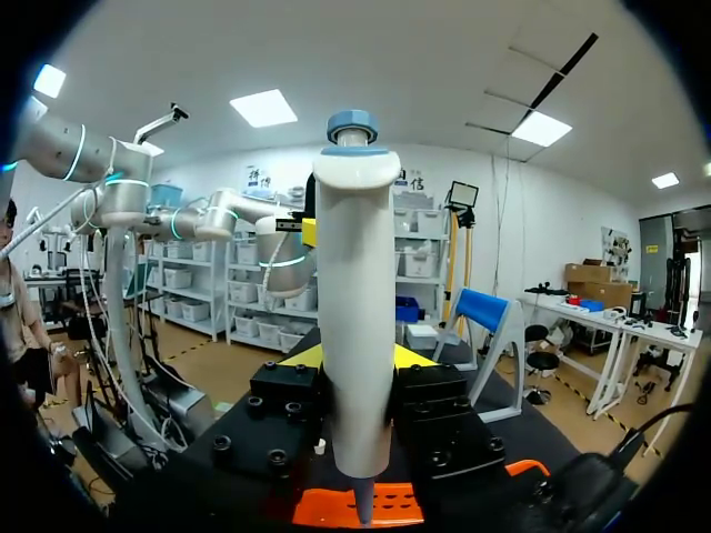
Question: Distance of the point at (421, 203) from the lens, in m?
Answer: 2.688 meters.

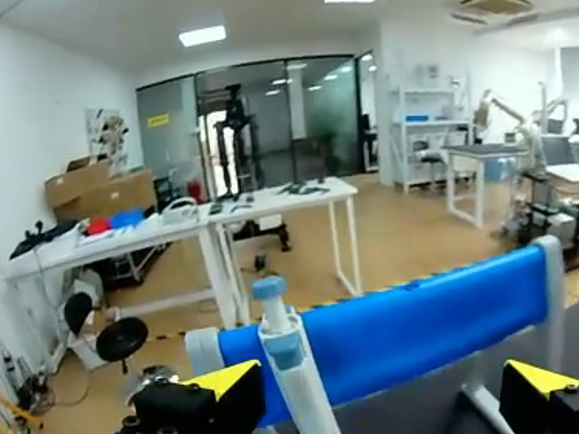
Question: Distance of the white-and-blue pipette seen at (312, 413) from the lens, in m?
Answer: 0.157 meters.

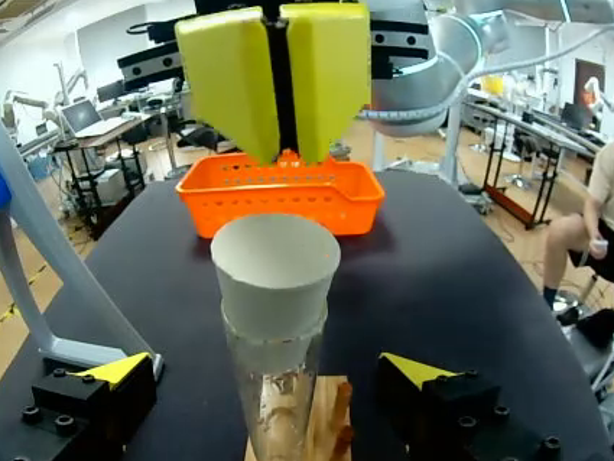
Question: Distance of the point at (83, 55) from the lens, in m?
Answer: 4.005 meters.

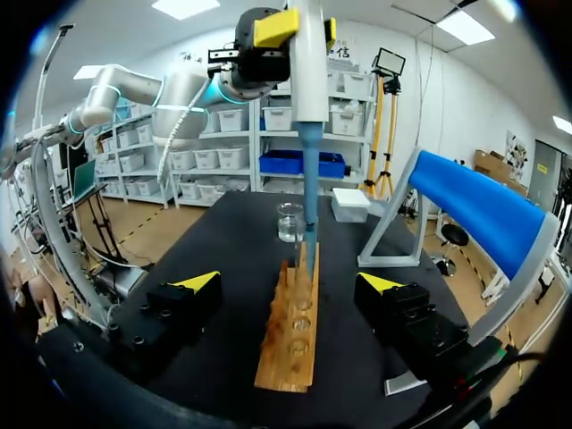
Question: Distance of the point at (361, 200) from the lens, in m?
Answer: 0.563 meters.

